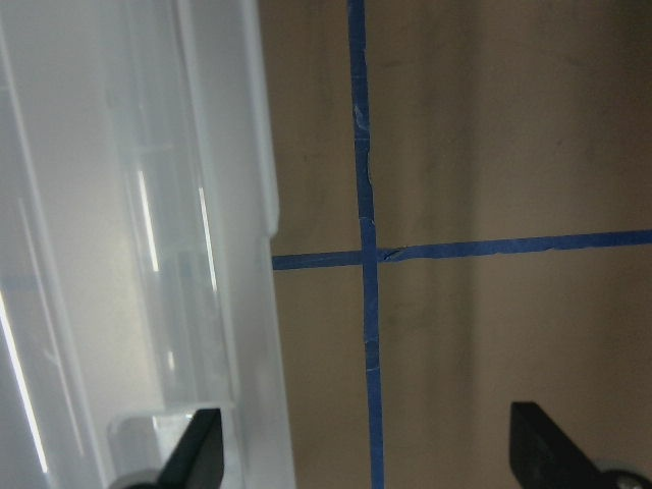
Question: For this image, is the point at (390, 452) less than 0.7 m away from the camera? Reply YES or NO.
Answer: YES

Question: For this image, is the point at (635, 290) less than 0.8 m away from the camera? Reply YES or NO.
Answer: YES

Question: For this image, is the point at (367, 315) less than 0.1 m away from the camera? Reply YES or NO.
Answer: NO

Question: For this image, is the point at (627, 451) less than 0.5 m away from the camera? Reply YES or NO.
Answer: YES

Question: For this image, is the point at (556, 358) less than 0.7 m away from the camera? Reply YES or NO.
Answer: YES

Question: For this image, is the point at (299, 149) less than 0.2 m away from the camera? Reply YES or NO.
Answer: NO

